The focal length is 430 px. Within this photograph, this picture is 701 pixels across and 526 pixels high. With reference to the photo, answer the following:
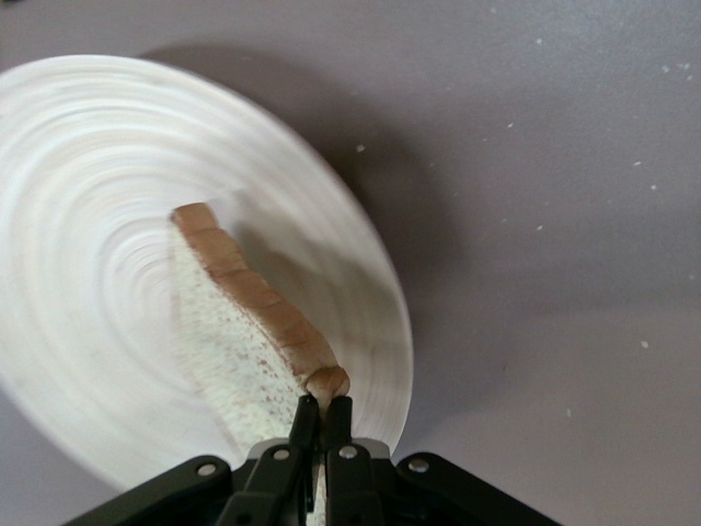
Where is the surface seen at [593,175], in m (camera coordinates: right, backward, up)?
(0.106, -0.186, 0.039)

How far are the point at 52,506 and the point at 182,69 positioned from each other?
49.3 centimetres

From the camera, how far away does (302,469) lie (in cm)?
11.6

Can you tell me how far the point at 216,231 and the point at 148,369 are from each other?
0.176 m

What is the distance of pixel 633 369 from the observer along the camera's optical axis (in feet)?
0.706

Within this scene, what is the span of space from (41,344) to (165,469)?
13.1 cm

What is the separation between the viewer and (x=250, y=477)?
0.107 meters

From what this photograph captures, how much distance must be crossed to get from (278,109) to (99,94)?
84 mm

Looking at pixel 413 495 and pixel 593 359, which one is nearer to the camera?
pixel 413 495

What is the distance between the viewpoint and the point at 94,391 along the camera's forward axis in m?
0.319

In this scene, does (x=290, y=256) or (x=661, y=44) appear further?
(x=290, y=256)

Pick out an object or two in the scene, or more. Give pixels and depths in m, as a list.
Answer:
- bread [236, 340]: 0.170 m
- plate [99, 219]: 0.254 m

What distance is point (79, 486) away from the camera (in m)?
0.421

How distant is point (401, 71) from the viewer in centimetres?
19.2

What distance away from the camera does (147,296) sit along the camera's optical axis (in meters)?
0.278

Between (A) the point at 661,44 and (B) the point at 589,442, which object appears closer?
(A) the point at 661,44

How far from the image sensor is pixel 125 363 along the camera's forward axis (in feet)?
1.008

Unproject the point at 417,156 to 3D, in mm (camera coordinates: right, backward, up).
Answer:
(31, -204, 52)
